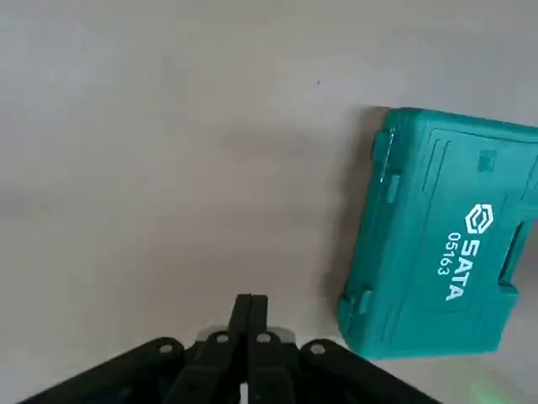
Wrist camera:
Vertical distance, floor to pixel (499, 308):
8.2 centimetres
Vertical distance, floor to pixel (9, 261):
0.0 centimetres
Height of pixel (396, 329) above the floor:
7.7 centimetres
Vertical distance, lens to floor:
38.1 centimetres
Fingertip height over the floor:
25.1 centimetres
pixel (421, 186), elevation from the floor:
7.2 centimetres
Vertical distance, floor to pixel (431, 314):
7.9 centimetres
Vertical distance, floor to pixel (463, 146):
7.4 centimetres
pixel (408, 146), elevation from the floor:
6.1 centimetres
